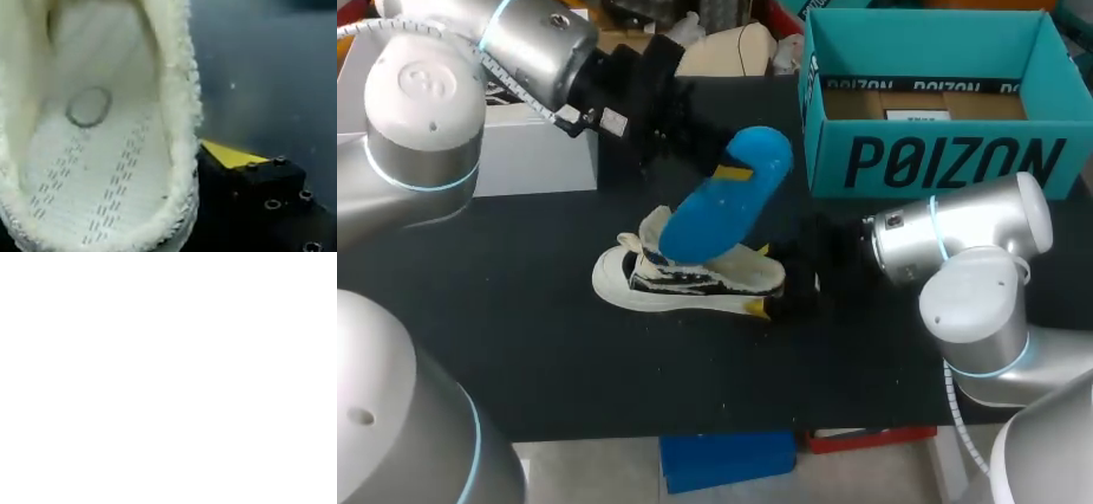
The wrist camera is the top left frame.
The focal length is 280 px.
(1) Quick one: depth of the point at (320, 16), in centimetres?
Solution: 29.7
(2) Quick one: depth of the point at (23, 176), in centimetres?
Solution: 8.9
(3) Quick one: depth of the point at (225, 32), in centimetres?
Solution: 23.6
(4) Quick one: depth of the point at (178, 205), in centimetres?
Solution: 8.7
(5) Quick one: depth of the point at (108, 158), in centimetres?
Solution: 10.5
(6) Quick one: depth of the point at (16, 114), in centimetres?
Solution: 9.5
